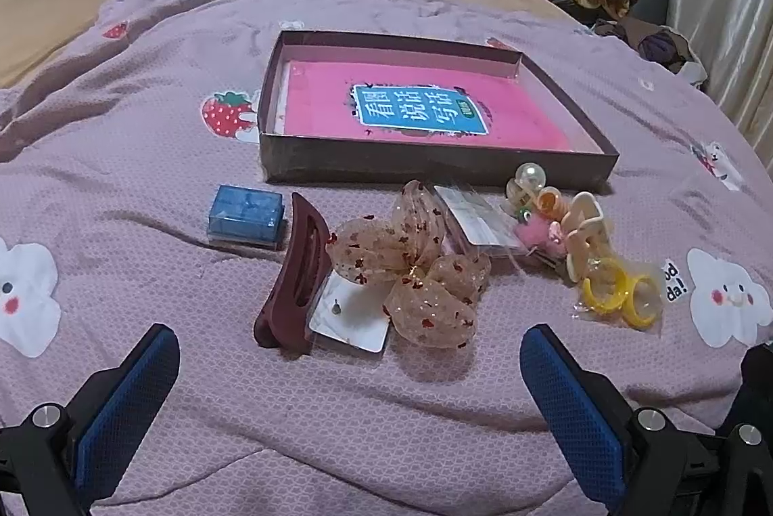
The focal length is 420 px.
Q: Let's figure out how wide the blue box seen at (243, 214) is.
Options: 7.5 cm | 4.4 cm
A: 4.4 cm
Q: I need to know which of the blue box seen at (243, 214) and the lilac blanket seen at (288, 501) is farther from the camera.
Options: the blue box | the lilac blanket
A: the blue box
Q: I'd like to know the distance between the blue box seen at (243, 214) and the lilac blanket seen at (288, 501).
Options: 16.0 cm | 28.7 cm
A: 16.0 cm
